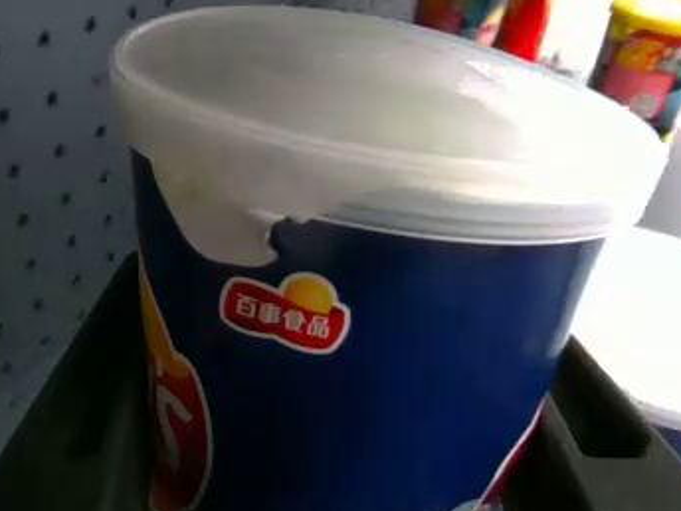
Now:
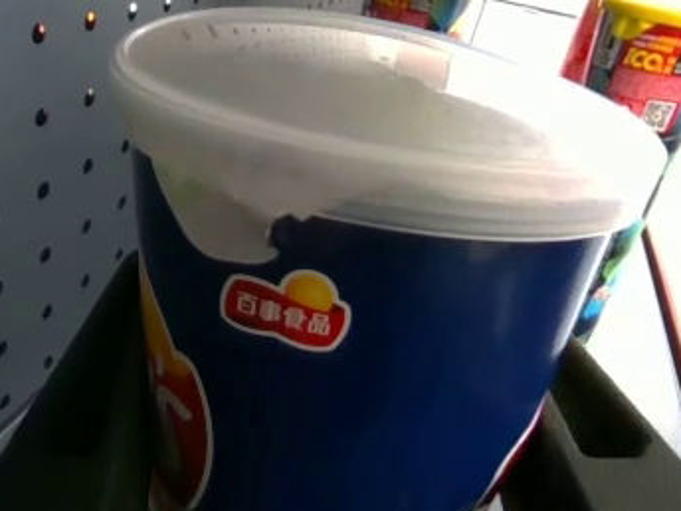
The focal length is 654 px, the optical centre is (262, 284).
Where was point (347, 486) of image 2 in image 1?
on the gripper
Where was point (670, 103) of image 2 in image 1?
[655, 96]
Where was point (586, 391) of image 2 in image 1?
on the gripper
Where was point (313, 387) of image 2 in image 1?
on the gripper
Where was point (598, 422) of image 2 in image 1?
on the gripper
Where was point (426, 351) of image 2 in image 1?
on the gripper
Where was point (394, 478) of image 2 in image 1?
on the gripper
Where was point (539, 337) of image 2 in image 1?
on the gripper
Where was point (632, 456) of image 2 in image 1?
on the gripper
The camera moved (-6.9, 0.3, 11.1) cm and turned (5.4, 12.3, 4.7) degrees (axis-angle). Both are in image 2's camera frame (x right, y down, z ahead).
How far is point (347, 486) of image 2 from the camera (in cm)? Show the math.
In image 1: it moves with the camera, so can't triangulate
Depth ≈ 6.4 cm
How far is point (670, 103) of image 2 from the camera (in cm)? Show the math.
In image 1: (655, 96)
Lens distortion: small
With the camera's turn undone = (655, 96) rotated by (-5.4, -12.3, -4.7) degrees = (465, 153)
Disparity in x = 465 − 670 = -205 px
Pixels from centre = 465 − 262 = 203 px
Depth = (focal length × move right − pixels from centre × move ahead) ÷ disparity = (654 × (-6.9) − 203 × 11.1) ÷ (-205) = (-4512.6 − 2253.3) ÷ (-205) = -6765.9 ÷ (-205) = 33.0 cm
